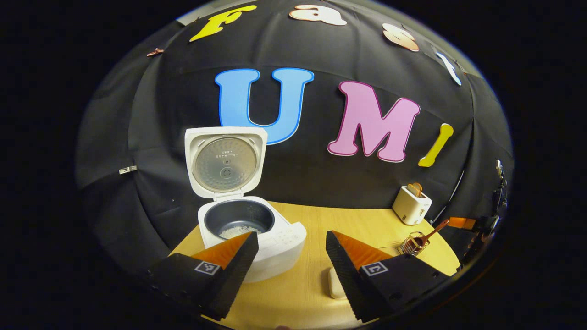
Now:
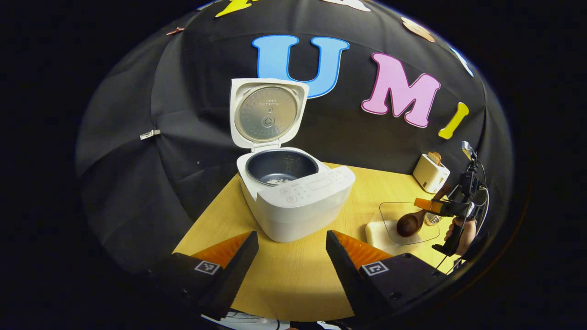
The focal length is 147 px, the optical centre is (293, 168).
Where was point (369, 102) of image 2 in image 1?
[336, 144]
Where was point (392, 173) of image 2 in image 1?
[368, 209]
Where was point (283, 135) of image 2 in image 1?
[244, 185]
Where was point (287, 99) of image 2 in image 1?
[245, 149]
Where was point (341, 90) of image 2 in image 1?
[305, 132]
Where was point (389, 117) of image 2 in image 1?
[360, 157]
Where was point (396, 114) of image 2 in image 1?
[367, 153]
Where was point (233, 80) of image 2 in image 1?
[187, 132]
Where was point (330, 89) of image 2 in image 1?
[292, 132]
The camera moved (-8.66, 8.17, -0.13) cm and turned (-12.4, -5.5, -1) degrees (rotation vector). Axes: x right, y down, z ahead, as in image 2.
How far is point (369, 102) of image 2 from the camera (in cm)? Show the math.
In image 1: (336, 144)
Lens distortion: too large to triangulate
Depth ≈ 44.8 cm
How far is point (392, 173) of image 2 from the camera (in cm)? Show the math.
In image 1: (368, 209)
Lens distortion: too large to triangulate
Depth ≈ 69.7 cm
